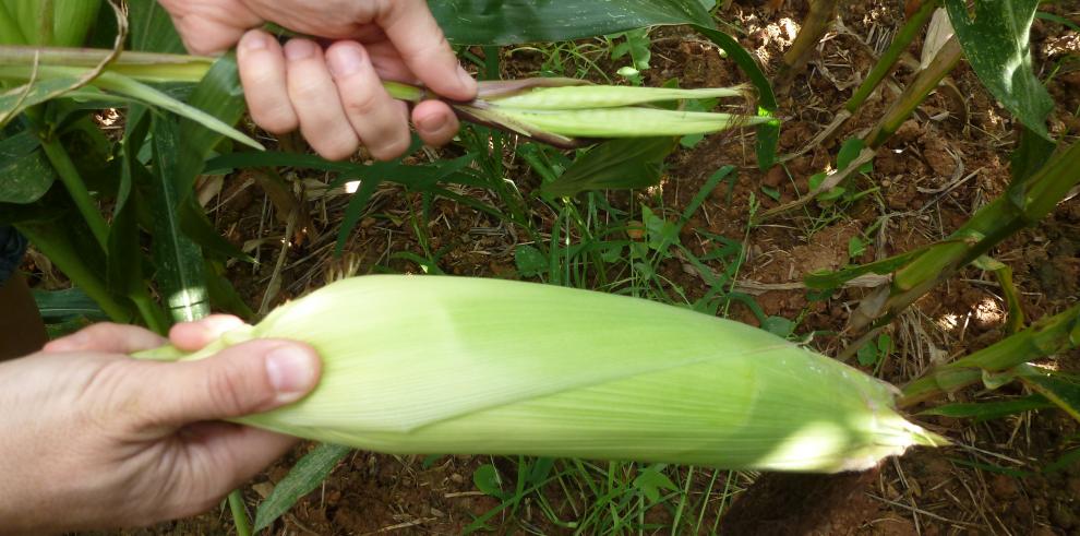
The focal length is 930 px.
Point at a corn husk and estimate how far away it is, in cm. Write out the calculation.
Position in the image: (570, 379)
Edge pixels: (150, 352), (940, 439)
Size in the image = sqrt((940 - 150)^2 + (439 - 352)^2) = 795 px
Real size: about 27.0 cm
Distance from the camera = focal length * real size / size in the image = 930 * 27.0 / 795 = 31.6 cm
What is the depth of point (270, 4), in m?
0.376
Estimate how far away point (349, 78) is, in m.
0.373
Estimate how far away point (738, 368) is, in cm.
31.8
